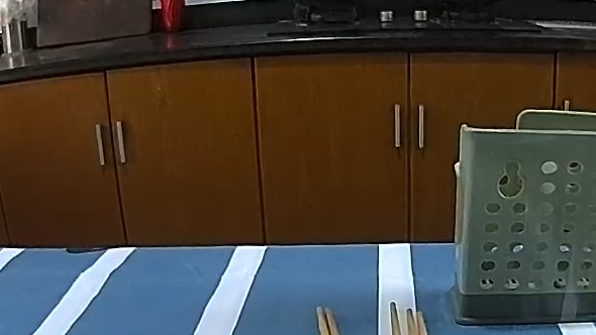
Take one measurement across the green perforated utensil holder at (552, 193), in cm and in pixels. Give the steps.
Physical size ≈ 15.9 cm
Edge pixels: (551, 321), (556, 110)
Size in the image = √((556 − 551)² + (321 − 110)²) = 211 px
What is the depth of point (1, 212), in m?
1.56
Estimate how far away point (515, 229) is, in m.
0.42
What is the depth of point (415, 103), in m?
1.54
